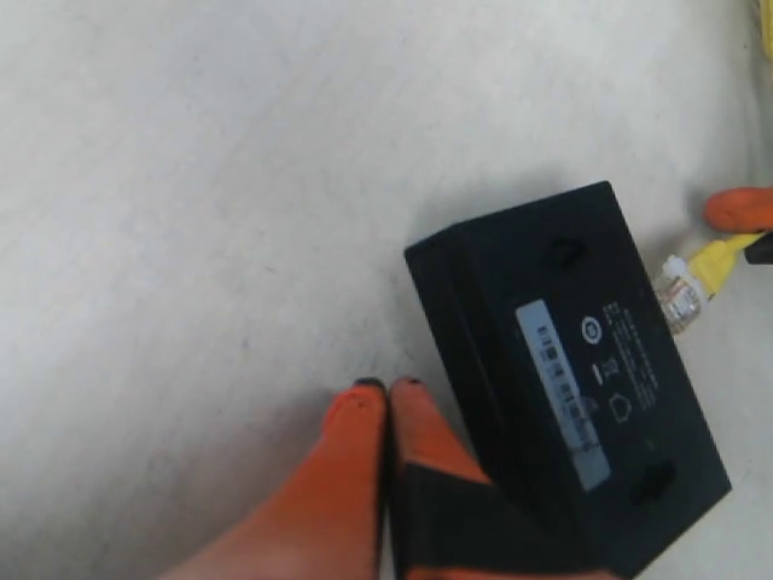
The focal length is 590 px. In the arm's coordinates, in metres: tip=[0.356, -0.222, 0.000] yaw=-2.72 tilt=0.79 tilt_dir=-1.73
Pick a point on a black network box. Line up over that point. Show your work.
Black network box: pixel (577, 404)
Spot straight below the gripper: (363, 422)
Offset right in the picture ≈ 0.037 m
Offset up in the picture ≈ 0.003 m
Picture right, in the arm's axes = (cos(yaw), sin(yaw)) = (cos(-2.72), sin(-2.72)) = (-0.912, -0.409)
Picture up, in the arm's axes = (-sin(yaw), cos(yaw)) = (0.409, -0.912)
Move = offset right × picture right + offset up × picture up = 0.037 × (-0.912, -0.409) + 0.003 × (0.409, -0.912) = (-0.033, -0.018) m
Target = tip + move = (0.356, -0.222) + (-0.033, -0.018) = (0.323, -0.240) m
Length of the move = √((-0.033)² + (-0.018)²) = 0.038 m
Lined up already (within 0.02 m)? 0.038 ≥ 0.02, so no
